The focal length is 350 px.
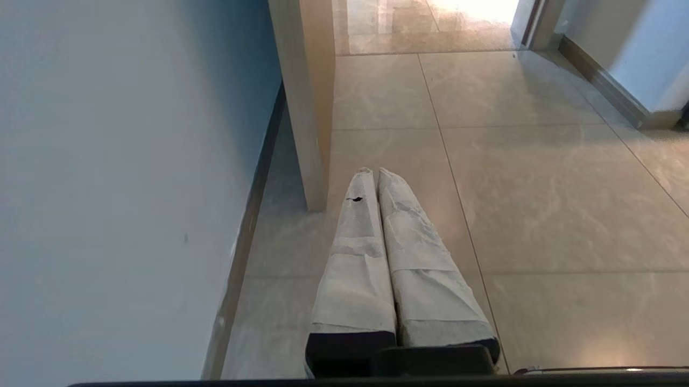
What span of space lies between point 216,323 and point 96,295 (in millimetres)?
353

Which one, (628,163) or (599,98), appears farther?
(599,98)

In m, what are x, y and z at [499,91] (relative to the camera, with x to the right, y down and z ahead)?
(0.643, -0.443, 1.443)

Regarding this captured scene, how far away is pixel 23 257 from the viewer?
1.058ft

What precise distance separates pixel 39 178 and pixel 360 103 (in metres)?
1.20

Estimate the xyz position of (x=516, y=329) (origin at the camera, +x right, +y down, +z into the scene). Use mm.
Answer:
(381, 291, 771)

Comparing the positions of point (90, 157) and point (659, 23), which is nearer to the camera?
point (90, 157)

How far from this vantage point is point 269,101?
1.27m

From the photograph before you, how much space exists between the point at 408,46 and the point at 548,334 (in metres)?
1.47

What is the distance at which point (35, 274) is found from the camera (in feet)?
1.09

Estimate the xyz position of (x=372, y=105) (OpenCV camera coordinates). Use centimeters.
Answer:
(11.4, -37.4, 140.6)

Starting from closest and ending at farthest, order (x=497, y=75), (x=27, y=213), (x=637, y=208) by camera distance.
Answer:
(x=27, y=213) < (x=637, y=208) < (x=497, y=75)

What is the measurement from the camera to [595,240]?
922 millimetres

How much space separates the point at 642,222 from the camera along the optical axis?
95.7 cm

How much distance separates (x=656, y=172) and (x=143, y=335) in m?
1.42

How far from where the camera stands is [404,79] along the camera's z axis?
5.040ft

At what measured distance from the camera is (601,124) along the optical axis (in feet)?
4.14

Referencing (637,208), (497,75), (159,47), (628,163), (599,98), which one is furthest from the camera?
(497,75)

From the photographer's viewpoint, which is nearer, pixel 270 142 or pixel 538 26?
pixel 270 142

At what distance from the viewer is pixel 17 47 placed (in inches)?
12.73

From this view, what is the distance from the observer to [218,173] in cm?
78.3

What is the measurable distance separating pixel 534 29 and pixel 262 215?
1.53 m

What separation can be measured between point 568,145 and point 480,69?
572mm
